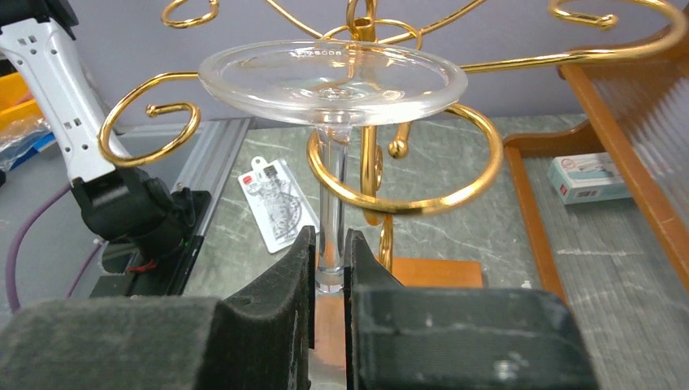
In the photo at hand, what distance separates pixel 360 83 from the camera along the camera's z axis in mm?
106

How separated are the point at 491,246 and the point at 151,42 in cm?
62.7

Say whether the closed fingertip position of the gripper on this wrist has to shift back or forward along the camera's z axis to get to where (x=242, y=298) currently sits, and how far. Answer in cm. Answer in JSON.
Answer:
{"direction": "back", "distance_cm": 7.3}

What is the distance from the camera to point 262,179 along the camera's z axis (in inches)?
22.71

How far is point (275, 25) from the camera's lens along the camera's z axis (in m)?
0.549

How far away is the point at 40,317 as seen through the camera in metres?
0.032

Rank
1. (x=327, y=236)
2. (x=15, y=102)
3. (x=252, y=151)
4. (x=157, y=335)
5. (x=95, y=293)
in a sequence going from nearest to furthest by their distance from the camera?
(x=157, y=335), (x=327, y=236), (x=95, y=293), (x=252, y=151), (x=15, y=102)

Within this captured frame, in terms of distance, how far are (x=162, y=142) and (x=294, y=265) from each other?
2.265ft

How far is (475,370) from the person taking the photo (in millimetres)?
29

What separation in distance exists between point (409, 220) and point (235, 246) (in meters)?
0.250

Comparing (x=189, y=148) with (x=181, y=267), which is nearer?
(x=181, y=267)

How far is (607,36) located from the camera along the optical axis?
52.0cm

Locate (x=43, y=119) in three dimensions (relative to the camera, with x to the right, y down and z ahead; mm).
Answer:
(-614, -148, 696)

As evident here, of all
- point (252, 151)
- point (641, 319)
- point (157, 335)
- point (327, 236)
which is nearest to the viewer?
point (157, 335)

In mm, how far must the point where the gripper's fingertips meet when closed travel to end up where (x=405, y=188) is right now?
397

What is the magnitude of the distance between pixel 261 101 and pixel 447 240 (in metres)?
0.417

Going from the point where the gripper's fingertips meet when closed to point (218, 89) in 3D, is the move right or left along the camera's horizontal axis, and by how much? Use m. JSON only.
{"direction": "left", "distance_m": 0.029}

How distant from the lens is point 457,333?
31 mm

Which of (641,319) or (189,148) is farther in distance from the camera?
(189,148)

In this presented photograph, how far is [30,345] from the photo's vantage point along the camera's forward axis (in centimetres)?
3.1

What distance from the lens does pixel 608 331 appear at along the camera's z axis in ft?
1.215

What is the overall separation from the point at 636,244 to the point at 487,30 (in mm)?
354

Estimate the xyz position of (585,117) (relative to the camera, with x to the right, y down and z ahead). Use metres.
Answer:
(0.400, -0.130, 0.596)

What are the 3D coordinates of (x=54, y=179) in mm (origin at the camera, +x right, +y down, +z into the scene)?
(-539, -24, 634)

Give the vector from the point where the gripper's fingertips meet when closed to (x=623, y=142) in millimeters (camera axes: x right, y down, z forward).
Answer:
(267, -67, 185)

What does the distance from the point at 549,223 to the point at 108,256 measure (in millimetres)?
615

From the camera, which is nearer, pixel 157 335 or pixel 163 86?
pixel 157 335
